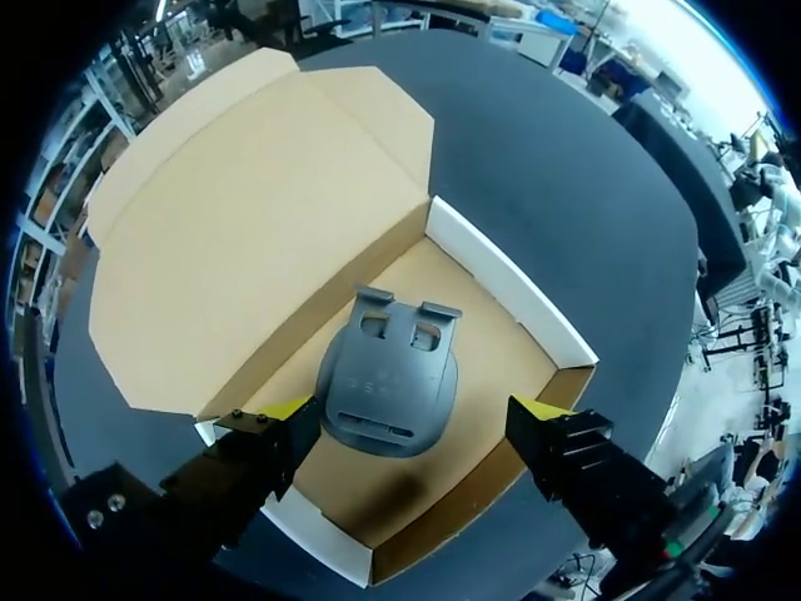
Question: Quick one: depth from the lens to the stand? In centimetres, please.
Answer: About 14.6cm.

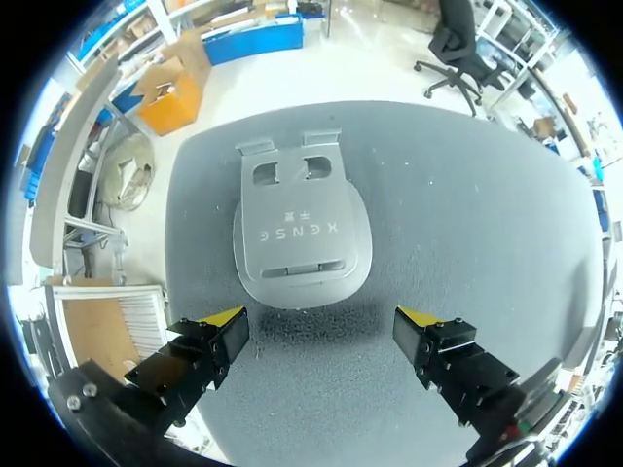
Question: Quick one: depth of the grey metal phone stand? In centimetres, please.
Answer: About 10.6cm.

